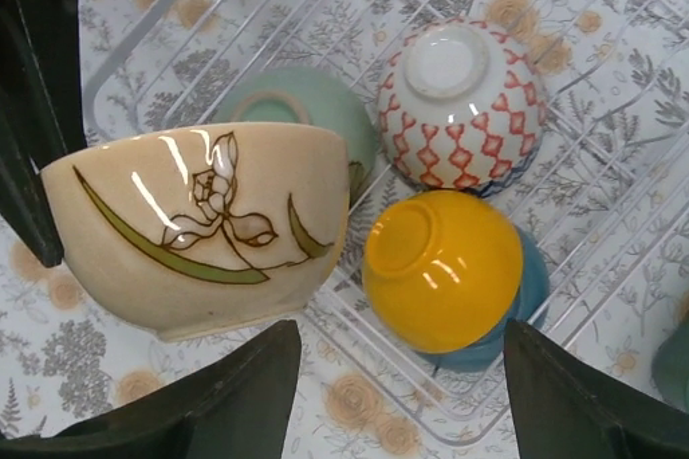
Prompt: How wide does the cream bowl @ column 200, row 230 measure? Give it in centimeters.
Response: 6.9 centimeters or so.

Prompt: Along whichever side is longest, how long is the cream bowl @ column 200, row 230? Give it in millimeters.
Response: 97 millimeters.

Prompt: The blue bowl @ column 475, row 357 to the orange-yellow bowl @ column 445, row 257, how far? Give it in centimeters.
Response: Looks like 7.5 centimeters.

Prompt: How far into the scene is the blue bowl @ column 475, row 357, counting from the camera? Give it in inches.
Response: The camera is 13.4 inches from the blue bowl @ column 475, row 357.

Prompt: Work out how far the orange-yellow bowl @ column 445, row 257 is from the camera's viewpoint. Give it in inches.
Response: Approximately 12.2 inches.

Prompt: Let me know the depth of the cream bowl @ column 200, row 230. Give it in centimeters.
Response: 16.2 centimeters or so.

